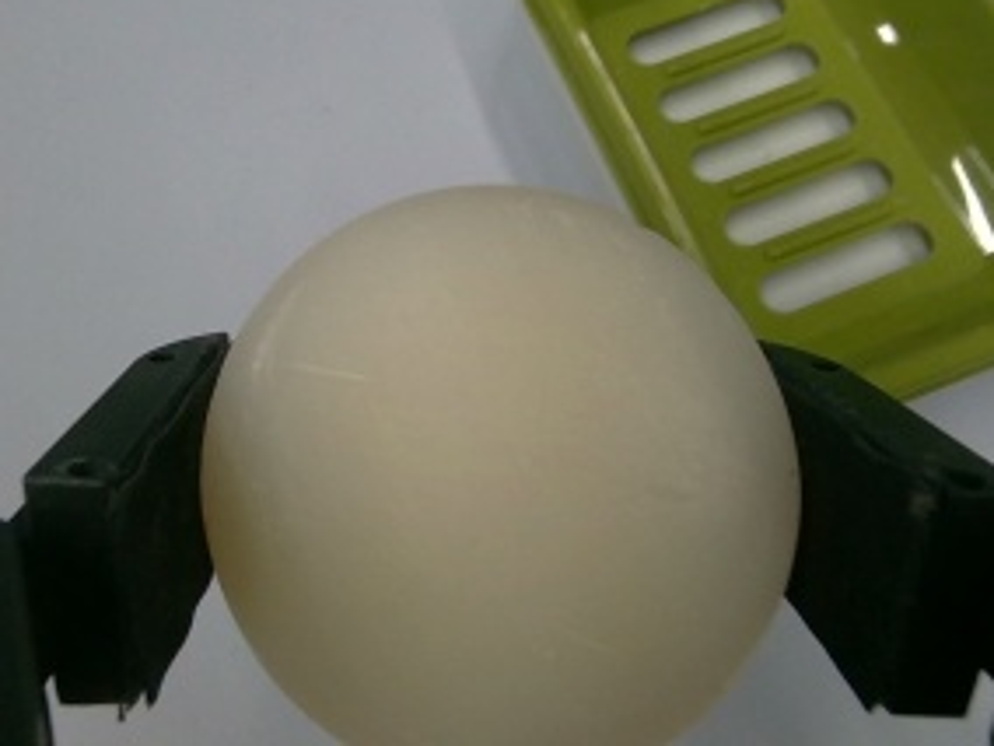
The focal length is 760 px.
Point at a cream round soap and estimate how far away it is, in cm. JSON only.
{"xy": [502, 460], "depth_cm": 7.2}
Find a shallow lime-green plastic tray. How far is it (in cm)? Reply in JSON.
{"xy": [915, 246], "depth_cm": 17.3}
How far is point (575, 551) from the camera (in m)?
0.071
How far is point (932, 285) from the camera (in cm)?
16.6
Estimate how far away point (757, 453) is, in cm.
7.7
